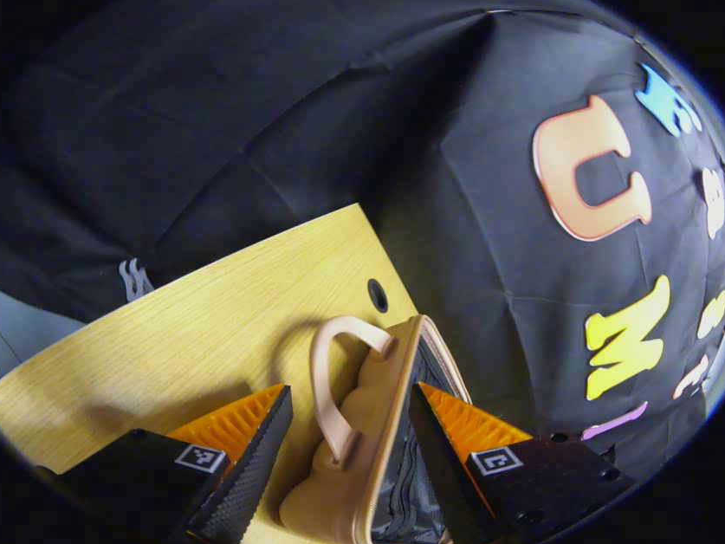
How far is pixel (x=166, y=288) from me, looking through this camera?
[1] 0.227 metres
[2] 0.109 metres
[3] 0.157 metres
[2] 0.109 metres

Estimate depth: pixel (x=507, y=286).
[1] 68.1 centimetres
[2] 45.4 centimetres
[2] 45.4 centimetres

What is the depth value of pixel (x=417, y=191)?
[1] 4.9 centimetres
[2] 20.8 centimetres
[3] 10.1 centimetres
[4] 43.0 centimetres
[4] 43.0 centimetres

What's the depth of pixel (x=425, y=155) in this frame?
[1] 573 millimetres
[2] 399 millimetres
[2] 399 millimetres

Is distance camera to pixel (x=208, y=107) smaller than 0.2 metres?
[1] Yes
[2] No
[2] No

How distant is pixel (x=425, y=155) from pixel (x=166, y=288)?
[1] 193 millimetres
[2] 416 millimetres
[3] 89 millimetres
[2] 416 millimetres

